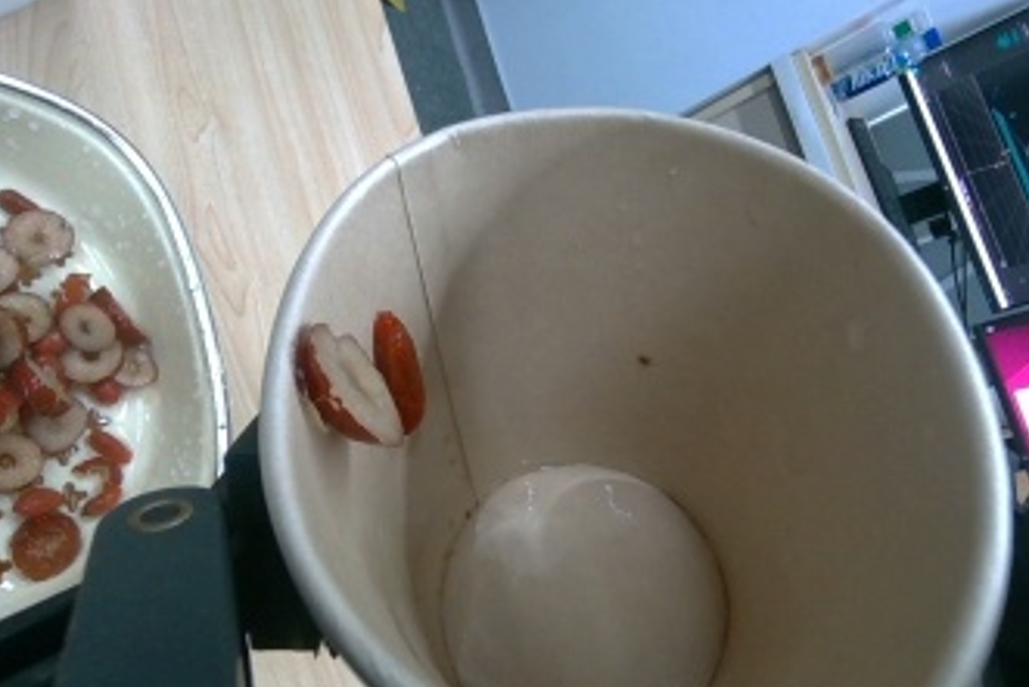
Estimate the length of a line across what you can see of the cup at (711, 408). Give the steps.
Real span ≈ 7.5 cm
Endpoints: (262, 408), (990, 408)
Apparent span = 990 - 262 = 728 px
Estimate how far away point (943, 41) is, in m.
1.41
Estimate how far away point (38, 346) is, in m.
0.17
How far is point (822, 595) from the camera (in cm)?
8.9
